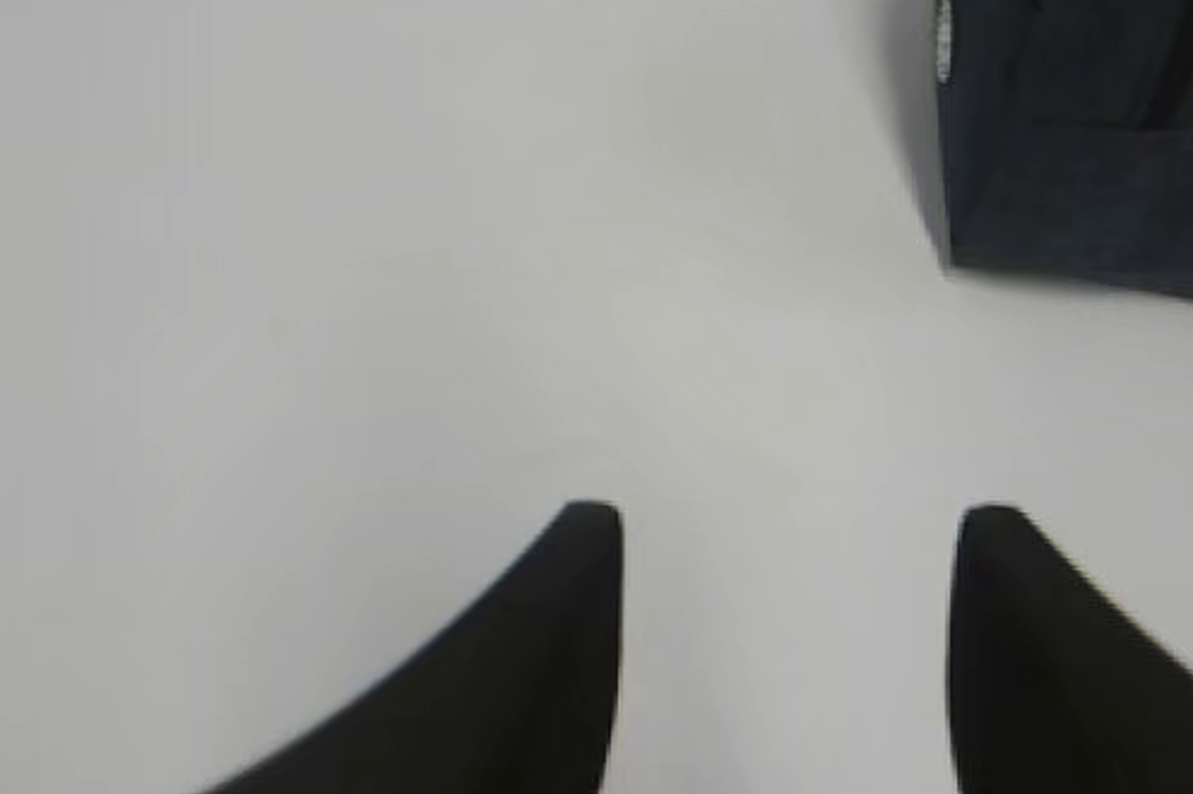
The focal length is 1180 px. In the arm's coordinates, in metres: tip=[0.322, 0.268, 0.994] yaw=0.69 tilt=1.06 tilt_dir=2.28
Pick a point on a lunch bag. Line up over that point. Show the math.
Lunch bag: pixel (1189, 15)
Where the gripper would land: below the image
Error right in the image ≈ 0.125 m
Error up in the image ≈ 0.241 m
Image right, in the arm's axes = (cos(yaw), sin(yaw)) = (cos(0.69), sin(0.69)) = (0.771, 0.637)
Image up, in the arm's axes = (-sin(yaw), cos(yaw)) = (-0.637, 0.771)
Move = error right · image right + error up · image up = 0.125 · (0.771, 0.637) + 0.241 · (-0.637, 0.771) = (-0.057, 0.265) m
Target = tip + move = (0.322, 0.268) + (-0.057, 0.265) = (0.265, 0.533) m
Length of the move = √((-0.057)² + 0.265²) = 0.271 m
Already lined up (within 0.02 m)? 0.271 ≥ 0.02, so no
